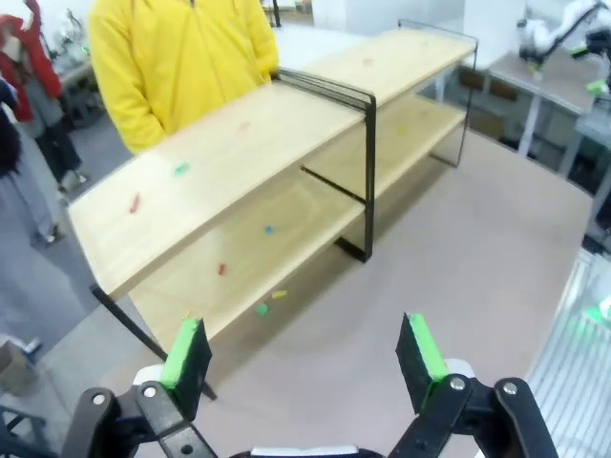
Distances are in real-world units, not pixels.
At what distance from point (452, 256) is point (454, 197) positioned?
17.8 centimetres

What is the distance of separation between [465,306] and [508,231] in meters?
0.240

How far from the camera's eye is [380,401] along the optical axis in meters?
0.515

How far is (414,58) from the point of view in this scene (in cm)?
55.7

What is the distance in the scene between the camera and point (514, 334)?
55.2cm

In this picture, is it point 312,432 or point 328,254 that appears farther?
point 328,254

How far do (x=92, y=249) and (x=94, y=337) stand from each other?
1.444m

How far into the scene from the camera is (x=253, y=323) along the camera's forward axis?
0.630 metres

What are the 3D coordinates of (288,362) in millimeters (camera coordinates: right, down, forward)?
(-17, 218, 576)

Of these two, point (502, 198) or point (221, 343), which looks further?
point (502, 198)

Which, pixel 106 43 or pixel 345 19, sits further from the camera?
pixel 345 19

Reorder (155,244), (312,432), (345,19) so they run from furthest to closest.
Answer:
(345,19)
(312,432)
(155,244)

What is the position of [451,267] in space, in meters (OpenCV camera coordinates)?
(0.311, 0.063, 0.660)

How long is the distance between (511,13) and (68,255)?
3.312 m

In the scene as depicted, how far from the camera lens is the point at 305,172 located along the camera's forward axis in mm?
659

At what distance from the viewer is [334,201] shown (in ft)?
1.973

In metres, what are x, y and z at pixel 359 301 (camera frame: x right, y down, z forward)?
(0.114, 0.121, 0.637)

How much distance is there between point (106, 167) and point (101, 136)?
24.84 inches

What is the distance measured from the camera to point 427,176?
2.712 ft

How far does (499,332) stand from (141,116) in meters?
0.841

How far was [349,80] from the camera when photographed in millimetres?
496

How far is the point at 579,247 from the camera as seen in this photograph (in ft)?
2.132

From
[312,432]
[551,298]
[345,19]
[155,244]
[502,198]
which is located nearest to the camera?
[155,244]
